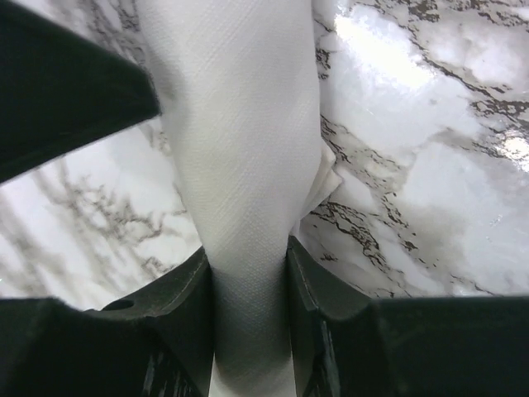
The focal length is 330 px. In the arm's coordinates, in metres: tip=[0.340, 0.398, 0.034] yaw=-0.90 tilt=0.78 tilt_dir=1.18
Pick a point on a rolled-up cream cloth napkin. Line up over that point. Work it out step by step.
Rolled-up cream cloth napkin: pixel (232, 62)
Going straight down, the gripper lands at: (268, 233)
Error right in the image ≈ 0.014 m (measured in the arm's xy plane; from this camera angle, the point appears left of the landing spot)
Error up in the image ≈ 0.071 m
Image right, in the arm's axes = (cos(yaw), sin(yaw)) = (cos(-0.90), sin(-0.90)) = (0.622, -0.783)
Image up, in the arm's axes = (-sin(yaw), cos(yaw)) = (0.783, 0.622)
Move = error right × image right + error up × image up = 0.014 × (0.622, -0.783) + 0.071 × (0.783, 0.622) = (0.064, 0.033) m
Target = tip + move = (0.340, 0.398) + (0.064, 0.033) = (0.404, 0.431) m
Distance to move = √(0.064² + 0.033²) = 0.072 m
Lined up to begin with (within 0.02 m)? 0.072 ≥ 0.02, so no
